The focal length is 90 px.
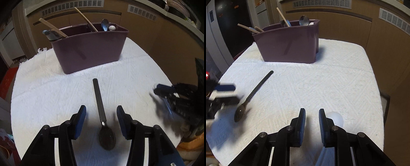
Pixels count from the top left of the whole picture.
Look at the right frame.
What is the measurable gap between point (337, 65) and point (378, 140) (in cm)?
20.3

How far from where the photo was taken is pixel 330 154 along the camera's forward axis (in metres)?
0.099

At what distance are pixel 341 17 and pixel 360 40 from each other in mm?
223

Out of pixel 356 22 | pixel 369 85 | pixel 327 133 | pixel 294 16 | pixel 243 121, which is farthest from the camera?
pixel 294 16

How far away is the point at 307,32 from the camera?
0.168 meters

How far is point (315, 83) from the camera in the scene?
190mm

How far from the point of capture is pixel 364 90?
0.542 ft

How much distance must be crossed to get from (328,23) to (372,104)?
69.4 centimetres

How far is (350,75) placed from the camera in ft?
0.643

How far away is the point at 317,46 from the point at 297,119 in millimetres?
218

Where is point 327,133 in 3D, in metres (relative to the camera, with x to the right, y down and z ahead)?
(0.017, 0.046, 0.071)

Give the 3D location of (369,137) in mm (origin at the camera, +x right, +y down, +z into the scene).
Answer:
(107, 93, 103)

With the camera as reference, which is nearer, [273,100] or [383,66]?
[273,100]

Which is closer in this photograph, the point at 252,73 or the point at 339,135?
the point at 339,135

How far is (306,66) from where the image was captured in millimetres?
229

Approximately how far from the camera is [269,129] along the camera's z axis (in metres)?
0.131

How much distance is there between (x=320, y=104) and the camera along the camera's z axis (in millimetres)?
158
